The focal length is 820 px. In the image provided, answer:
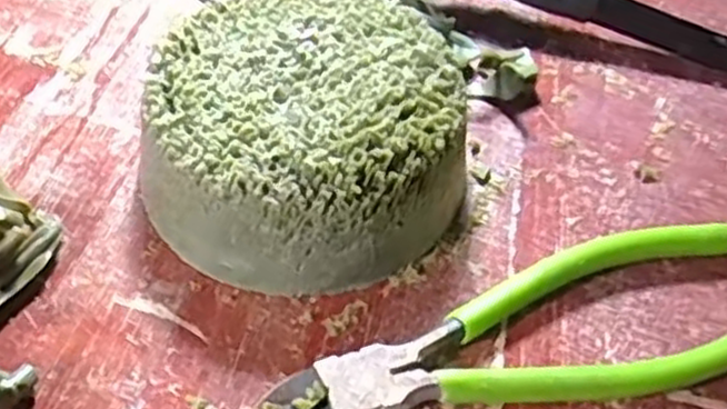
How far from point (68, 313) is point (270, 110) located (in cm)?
8.9

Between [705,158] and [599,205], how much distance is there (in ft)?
0.159

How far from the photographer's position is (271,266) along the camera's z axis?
0.251 meters

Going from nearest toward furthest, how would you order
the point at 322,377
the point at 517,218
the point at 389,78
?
the point at 322,377 → the point at 389,78 → the point at 517,218

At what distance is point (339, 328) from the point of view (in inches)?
10.02

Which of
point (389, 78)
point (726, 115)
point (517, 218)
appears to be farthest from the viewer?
point (726, 115)

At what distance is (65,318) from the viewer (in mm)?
249

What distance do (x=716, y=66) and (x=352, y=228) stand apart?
0.589ft

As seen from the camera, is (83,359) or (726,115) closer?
(83,359)

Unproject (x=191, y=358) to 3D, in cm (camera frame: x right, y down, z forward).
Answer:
(-5.2, 4.6, 24.4)

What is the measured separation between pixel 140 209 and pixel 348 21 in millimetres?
95

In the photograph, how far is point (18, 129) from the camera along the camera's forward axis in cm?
29.5

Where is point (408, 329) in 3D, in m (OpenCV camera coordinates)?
(0.014, 0.039, 0.257)

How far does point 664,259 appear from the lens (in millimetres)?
279

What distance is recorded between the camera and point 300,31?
0.886 feet

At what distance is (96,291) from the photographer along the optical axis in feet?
0.839

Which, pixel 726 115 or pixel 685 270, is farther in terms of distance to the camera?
pixel 726 115

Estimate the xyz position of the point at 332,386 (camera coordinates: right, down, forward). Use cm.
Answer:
(-0.9, 5.1, 23.2)

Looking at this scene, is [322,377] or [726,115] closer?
[322,377]

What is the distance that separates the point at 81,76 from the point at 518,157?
17.0 cm

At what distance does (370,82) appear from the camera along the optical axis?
0.847 ft

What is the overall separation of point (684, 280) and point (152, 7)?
23.1cm

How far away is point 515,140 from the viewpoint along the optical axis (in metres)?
0.311
